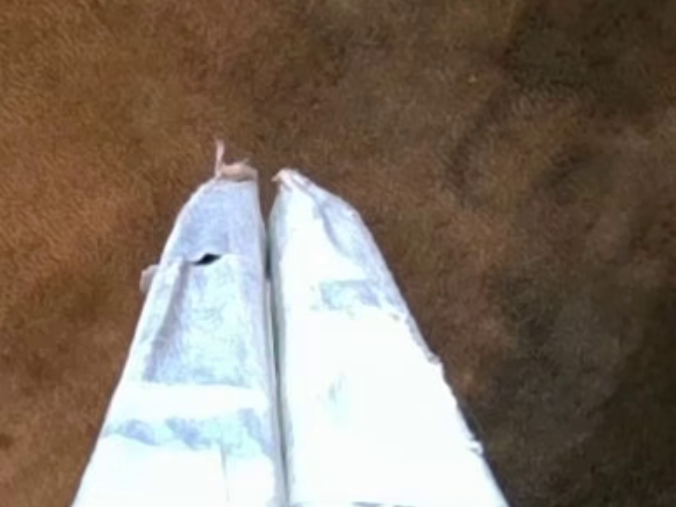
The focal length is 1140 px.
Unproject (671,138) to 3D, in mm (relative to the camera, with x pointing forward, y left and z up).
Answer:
(548, -149, 52)

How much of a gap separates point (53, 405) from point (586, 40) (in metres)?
0.30

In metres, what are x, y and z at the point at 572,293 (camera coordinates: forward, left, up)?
(0.552, -0.106, -0.019)

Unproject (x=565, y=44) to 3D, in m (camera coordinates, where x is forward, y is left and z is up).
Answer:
(0.535, -0.100, 0.094)

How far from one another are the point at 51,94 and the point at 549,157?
0.23 m

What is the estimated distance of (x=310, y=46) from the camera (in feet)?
1.71

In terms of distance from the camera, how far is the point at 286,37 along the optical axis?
51.8cm

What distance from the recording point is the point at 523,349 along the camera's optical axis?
1.815 ft

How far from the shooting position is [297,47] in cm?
51.9

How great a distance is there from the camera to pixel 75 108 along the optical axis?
0.51m

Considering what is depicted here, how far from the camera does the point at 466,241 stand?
1.779ft

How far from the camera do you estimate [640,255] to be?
1.818 feet

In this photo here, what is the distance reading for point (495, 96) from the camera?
1.753 feet

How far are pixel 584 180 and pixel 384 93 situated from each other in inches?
4.00

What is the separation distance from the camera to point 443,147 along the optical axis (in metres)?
0.54
